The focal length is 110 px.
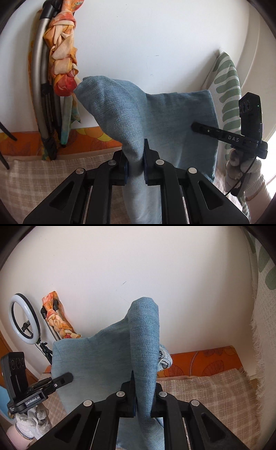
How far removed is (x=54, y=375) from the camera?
17.1 centimetres

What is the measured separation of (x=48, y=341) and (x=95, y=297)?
361mm

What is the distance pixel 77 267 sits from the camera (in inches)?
6.79

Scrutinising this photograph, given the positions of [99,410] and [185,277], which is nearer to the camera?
[99,410]

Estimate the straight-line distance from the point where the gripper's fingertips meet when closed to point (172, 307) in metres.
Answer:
0.17

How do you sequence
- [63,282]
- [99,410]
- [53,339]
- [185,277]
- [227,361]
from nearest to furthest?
[99,410] < [185,277] < [63,282] < [227,361] < [53,339]

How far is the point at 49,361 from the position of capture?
349 millimetres

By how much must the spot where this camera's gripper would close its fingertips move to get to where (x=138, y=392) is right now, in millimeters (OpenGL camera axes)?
(-2, -2, 50)

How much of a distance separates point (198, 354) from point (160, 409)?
0.971 feet

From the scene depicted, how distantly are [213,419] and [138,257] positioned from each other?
25.6cm

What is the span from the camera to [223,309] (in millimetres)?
195

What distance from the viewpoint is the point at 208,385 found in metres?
0.21

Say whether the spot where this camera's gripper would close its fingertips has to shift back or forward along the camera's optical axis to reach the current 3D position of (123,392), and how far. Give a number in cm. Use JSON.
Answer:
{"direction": "back", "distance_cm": 4.8}

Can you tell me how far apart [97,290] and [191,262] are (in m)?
0.22

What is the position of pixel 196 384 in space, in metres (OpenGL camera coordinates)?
(0.148, -0.103, -0.233)

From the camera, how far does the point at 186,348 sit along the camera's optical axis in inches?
11.71

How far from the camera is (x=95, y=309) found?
0.25 m

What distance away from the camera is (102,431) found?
42 mm

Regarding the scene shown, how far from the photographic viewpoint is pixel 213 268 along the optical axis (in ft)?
0.46

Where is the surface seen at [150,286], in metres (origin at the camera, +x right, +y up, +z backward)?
(0.025, 0.123, -0.199)

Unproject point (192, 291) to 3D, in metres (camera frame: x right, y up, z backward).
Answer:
(0.117, 0.116, -0.189)

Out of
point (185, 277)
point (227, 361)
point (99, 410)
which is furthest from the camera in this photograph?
point (227, 361)

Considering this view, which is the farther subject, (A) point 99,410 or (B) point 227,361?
(B) point 227,361

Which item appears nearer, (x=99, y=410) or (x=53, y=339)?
(x=99, y=410)

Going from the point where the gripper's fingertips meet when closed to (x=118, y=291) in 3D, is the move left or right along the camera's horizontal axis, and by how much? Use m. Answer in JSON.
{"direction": "left", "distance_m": 0.047}

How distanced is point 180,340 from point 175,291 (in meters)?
0.14

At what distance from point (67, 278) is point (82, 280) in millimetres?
55
